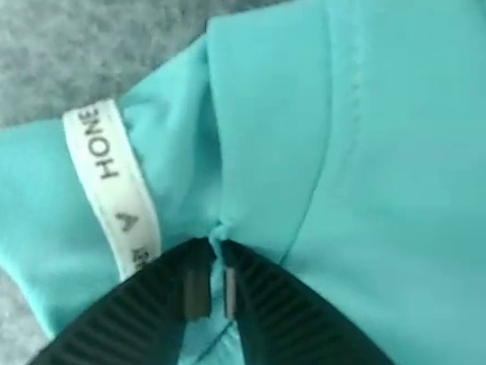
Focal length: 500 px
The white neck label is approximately 0.4 inches in width.
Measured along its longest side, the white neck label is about 1.4 inches.
